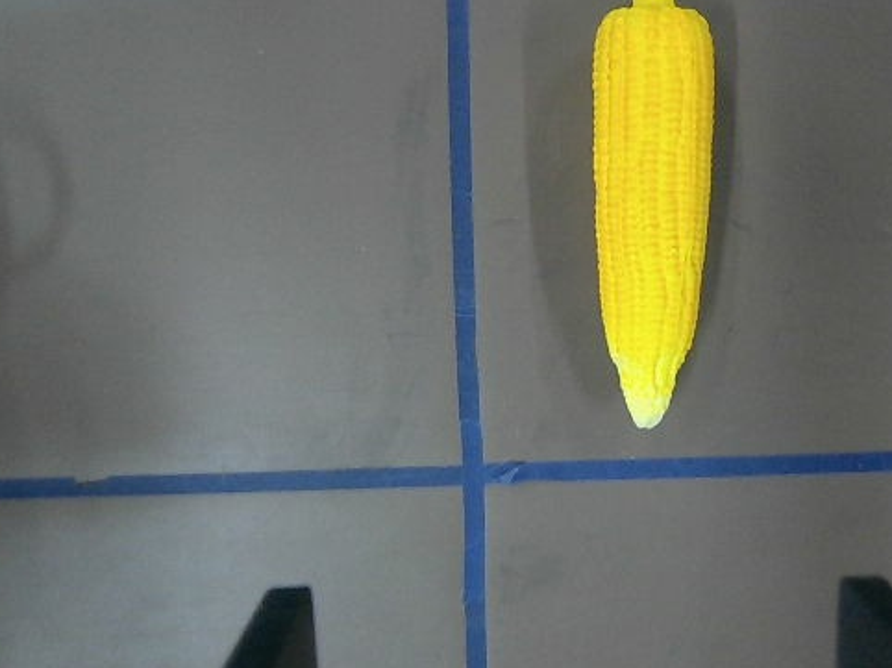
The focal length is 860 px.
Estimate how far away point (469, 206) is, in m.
0.40
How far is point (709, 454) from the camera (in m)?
0.41
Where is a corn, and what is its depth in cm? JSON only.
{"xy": [654, 49], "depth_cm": 35.1}
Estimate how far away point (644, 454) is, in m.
0.41
